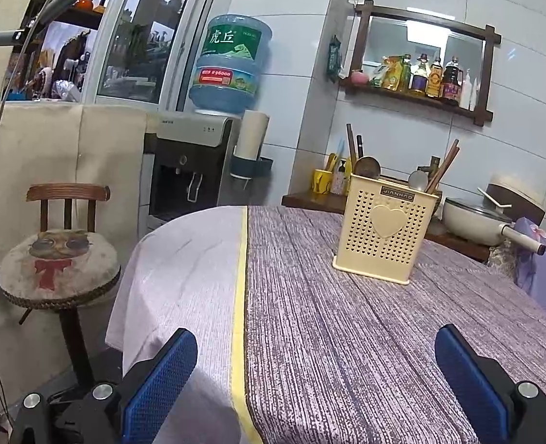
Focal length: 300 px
- Now find how far point column 156, row 193 is from point column 280, row 222. (in millimetres) Number only.
= 654
- Between point column 95, row 311 and point column 497, row 97, how much farther out is the latter, in millimetres? Number only.
= 238
- What's the distance from my viewpoint to point column 512, row 314, in millimetres? Number only.
= 366
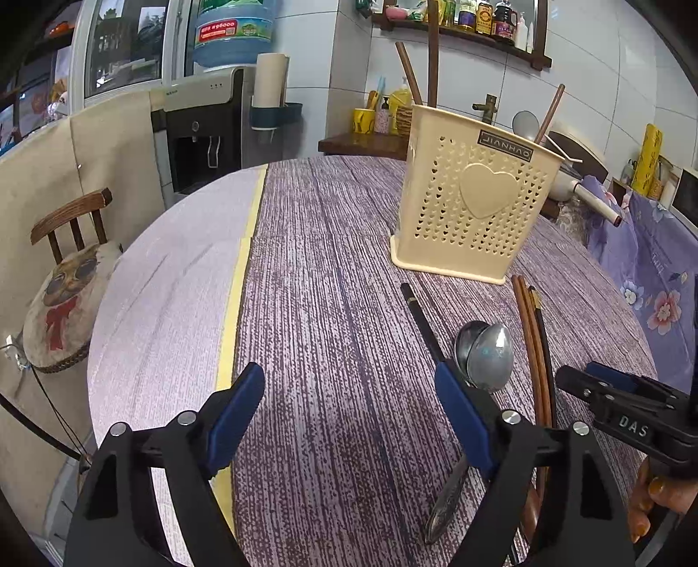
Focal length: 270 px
- Now find how far point column 282, row 390 is from point column 348, row 253. (in millimetres) Number only.
= 159
- Between point column 400, row 370 and point column 490, row 231, how much farther out is the latter, in millimetres? Number only.
= 48
- What's the distance from my viewpoint to point column 282, row 390, in millimetres? Number only.
= 154
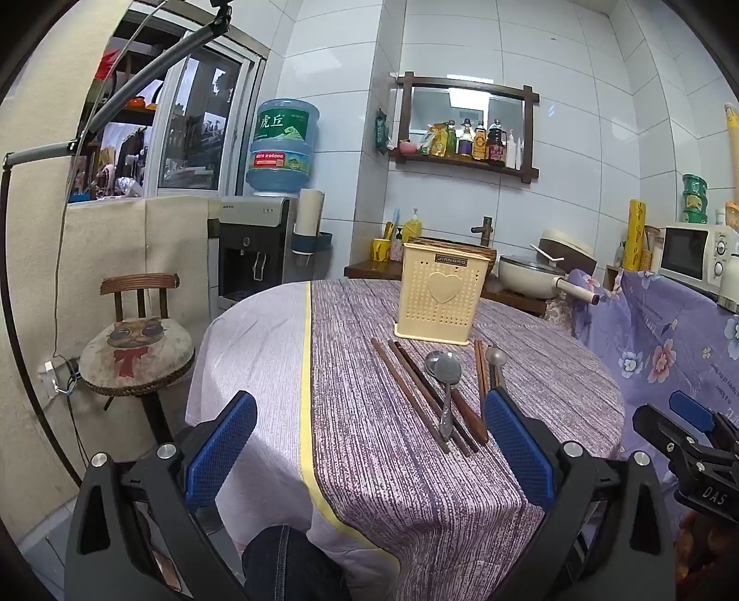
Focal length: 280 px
- Now find how far point column 368, row 175 is from point column 297, row 342. (in millimetres) Number only.
= 987
- Between point column 531, row 444 and point column 441, row 90, how much farther out is the latter, in millimetres? Number only.
= 1094
- What's the distance from my viewpoint to point column 297, row 342, in millimetres? Number only.
= 412
